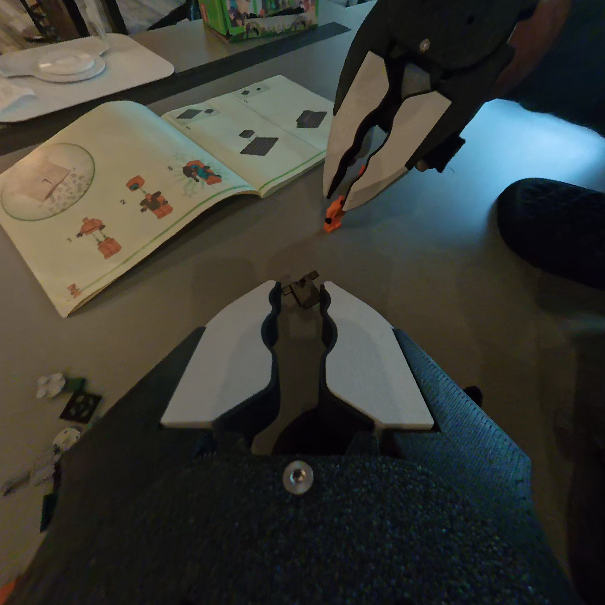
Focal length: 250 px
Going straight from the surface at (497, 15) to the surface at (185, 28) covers 21 in.
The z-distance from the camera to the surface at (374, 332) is 4 in.
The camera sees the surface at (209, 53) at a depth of 16 in.
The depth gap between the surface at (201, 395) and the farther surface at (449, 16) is 3 in.
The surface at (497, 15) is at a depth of 5 in.
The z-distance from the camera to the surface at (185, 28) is 17 in.
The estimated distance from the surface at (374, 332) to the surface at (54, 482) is 7 in.
